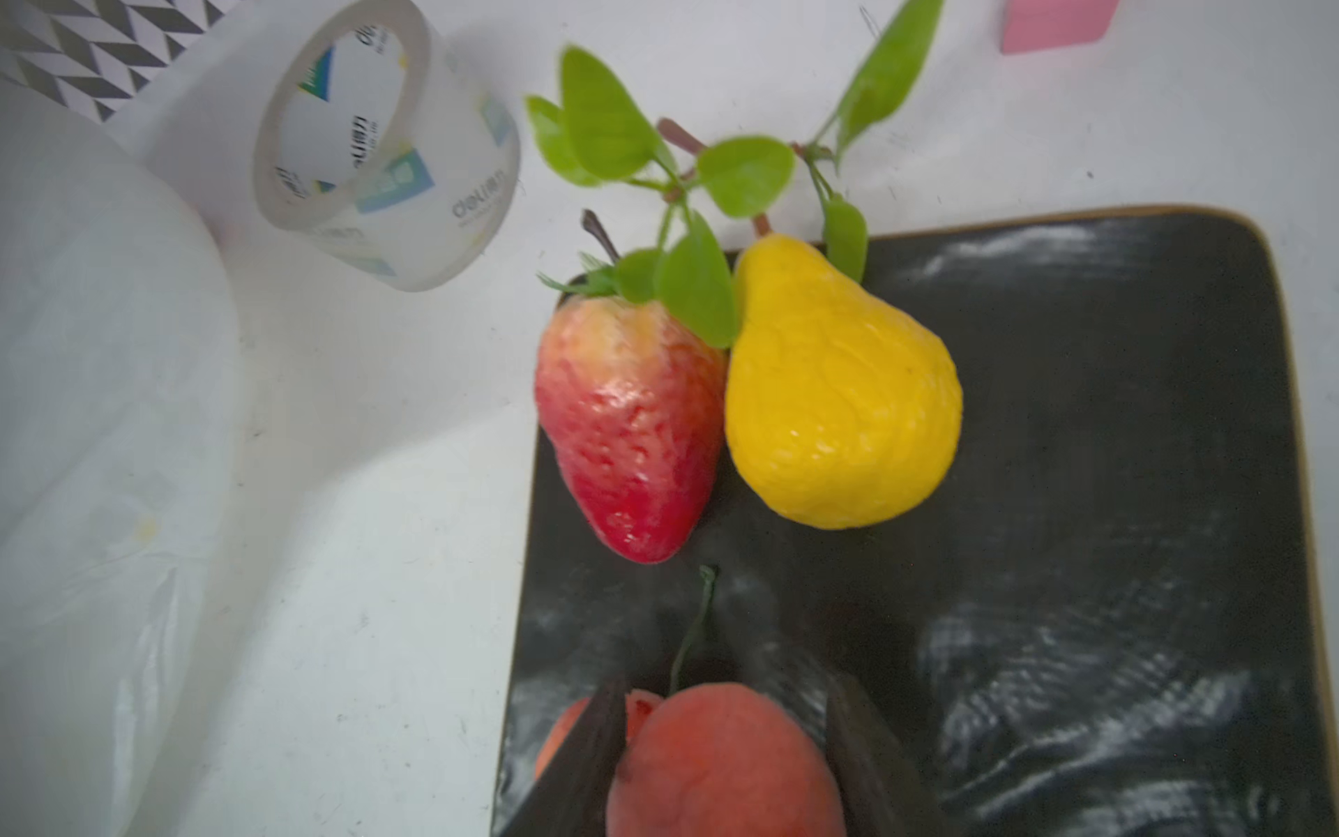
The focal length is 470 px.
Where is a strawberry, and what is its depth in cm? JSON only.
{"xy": [630, 426], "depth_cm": 11.8}
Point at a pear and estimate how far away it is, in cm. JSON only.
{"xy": [833, 391], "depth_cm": 9.1}
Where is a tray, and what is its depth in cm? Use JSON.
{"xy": [1086, 436], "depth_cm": 12.3}
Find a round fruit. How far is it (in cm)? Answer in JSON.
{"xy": [725, 759], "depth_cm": 7.2}
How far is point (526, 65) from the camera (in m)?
0.239
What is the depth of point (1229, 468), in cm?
11.2
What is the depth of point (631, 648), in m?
0.151
